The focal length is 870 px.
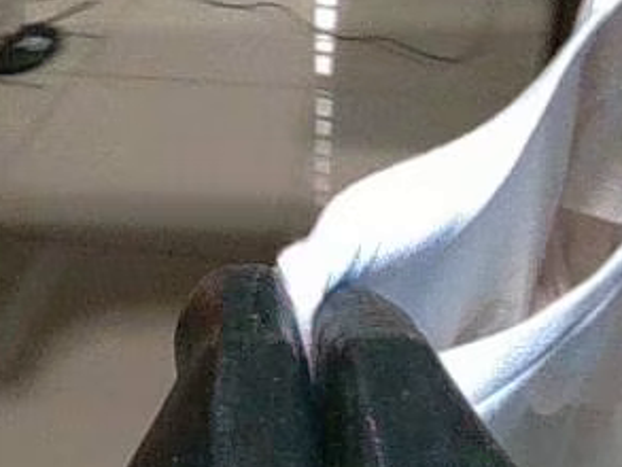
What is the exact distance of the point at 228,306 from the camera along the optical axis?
83 mm

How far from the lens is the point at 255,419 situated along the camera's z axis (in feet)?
0.223

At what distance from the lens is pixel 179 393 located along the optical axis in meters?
0.075

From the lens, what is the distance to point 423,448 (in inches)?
2.63

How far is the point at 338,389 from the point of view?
0.074m

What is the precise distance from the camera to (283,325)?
3.25 inches

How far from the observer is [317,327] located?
3.40 inches
